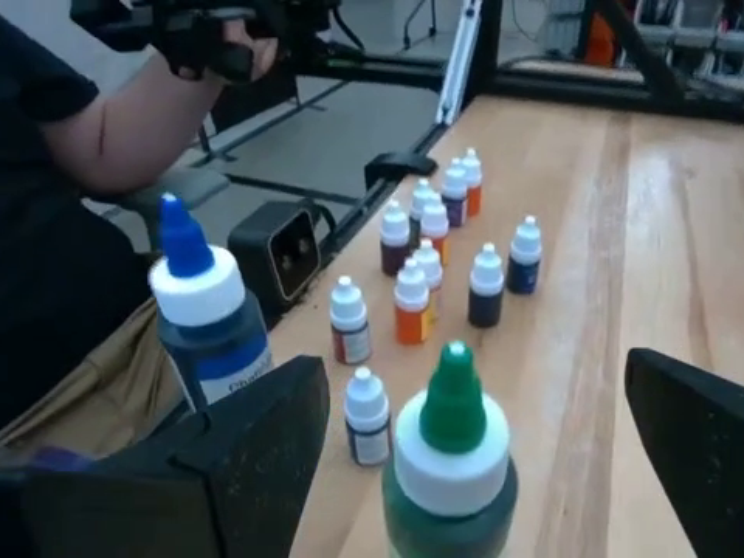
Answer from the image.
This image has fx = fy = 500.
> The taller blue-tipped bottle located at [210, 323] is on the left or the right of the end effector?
left
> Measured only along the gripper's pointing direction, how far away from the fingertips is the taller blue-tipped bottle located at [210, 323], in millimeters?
about 53 millimeters
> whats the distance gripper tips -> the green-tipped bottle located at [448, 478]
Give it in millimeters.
about 25 millimeters
